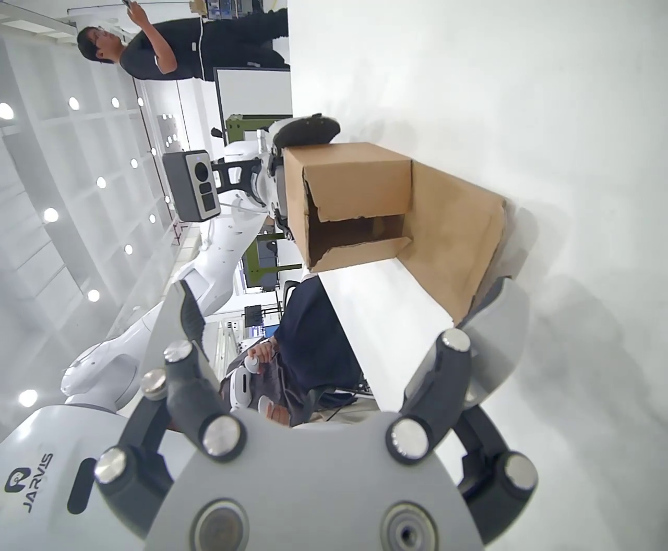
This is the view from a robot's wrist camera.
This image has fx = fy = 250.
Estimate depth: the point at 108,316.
186.3 inches.
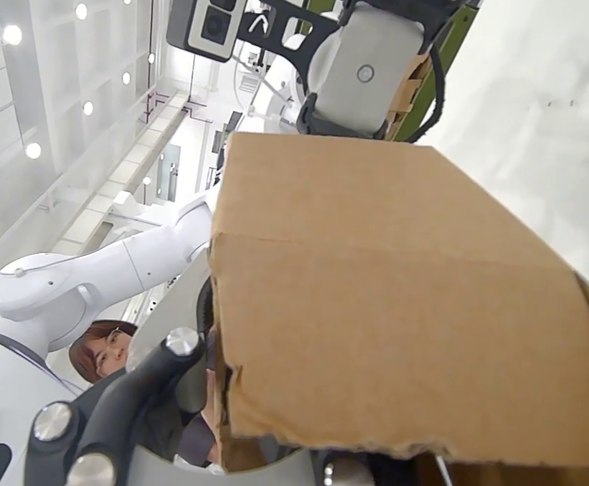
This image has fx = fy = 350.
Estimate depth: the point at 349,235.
3.1 inches.
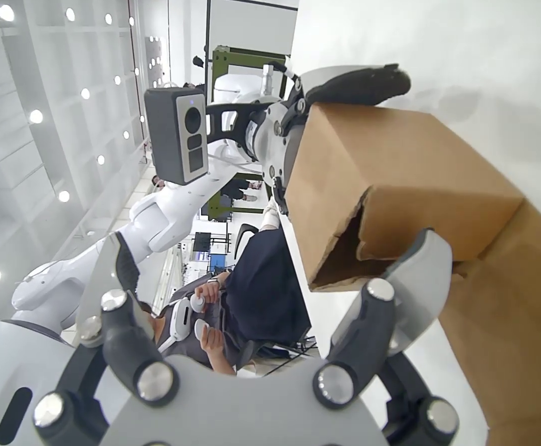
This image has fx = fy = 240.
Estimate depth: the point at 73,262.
18.2 inches.
